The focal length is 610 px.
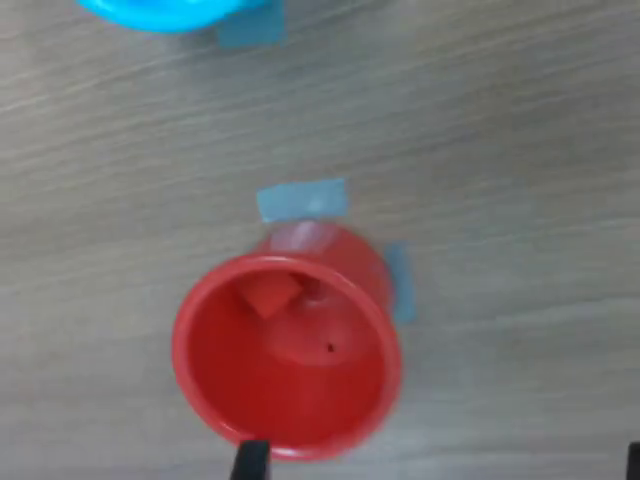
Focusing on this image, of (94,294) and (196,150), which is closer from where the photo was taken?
(196,150)

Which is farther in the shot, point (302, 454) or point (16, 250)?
point (16, 250)

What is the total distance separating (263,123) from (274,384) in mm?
129

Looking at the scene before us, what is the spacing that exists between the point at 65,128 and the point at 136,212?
0.173 ft

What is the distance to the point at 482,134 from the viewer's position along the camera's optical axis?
0.888 feet

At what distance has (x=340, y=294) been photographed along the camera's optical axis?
309 millimetres

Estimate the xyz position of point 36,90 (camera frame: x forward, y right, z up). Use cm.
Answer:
(30.1, -13.8, 7.4)

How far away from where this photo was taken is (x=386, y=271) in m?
0.295

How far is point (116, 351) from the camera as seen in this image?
35.0 cm

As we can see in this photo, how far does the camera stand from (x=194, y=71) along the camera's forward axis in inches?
11.17

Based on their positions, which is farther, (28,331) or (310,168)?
(28,331)

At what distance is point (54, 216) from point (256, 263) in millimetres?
148

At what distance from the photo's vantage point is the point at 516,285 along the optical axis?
0.962ft

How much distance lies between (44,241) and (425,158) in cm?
20.7

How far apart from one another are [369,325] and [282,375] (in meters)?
0.052

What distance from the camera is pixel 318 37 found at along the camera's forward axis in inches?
10.56

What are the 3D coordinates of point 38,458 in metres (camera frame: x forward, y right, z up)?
(0.390, -0.177, -0.137)

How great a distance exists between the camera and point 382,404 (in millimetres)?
245

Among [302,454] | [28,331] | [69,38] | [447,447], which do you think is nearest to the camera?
[302,454]

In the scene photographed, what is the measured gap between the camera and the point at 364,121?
0.278 metres

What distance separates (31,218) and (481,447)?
0.882ft

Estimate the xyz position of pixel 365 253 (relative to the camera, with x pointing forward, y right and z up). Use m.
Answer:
(0.282, 0.022, -0.005)

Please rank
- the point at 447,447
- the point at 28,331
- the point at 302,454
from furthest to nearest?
1. the point at 28,331
2. the point at 447,447
3. the point at 302,454
